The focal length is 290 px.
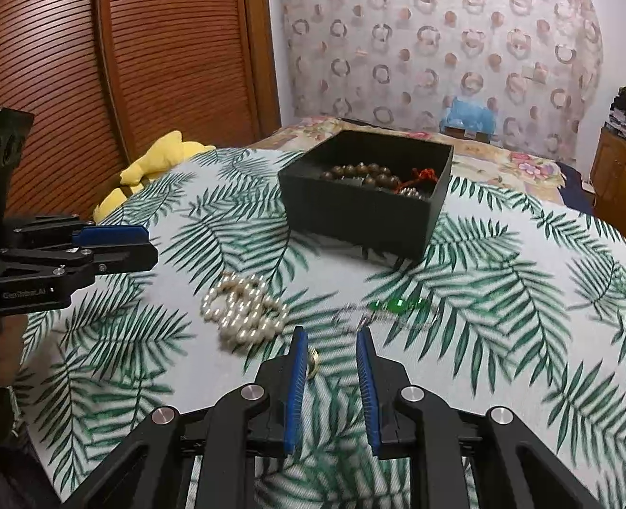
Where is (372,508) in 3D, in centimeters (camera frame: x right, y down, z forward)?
(2.6, 12.0, 9.8)

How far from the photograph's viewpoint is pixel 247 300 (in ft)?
0.648

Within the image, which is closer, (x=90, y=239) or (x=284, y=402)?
(x=284, y=402)

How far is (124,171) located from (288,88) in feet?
6.382

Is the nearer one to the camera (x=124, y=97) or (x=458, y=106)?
(x=124, y=97)

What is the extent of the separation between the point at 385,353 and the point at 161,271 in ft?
0.681

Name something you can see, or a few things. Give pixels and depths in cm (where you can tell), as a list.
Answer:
- green pendant (398, 305): 19.1 cm
- gold ring (314, 363)
- pearl necklace (243, 305)
- yellow plush toy (161, 157): 67.5 cm
- black box (358, 225): 23.0 cm

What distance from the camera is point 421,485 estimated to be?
4.4 centimetres

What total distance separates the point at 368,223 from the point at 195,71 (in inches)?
45.61

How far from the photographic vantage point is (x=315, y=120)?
1442mm

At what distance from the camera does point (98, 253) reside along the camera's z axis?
0.142 m

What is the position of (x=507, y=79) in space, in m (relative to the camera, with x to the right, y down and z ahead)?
(1.235, -1.164, 1.343)

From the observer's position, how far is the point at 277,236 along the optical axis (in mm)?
266

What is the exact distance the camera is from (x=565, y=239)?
8.58 inches

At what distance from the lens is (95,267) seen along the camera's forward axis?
0.441 feet

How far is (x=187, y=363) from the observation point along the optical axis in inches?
6.84

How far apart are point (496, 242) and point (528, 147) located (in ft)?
6.348

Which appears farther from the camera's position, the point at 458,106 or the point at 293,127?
the point at 458,106
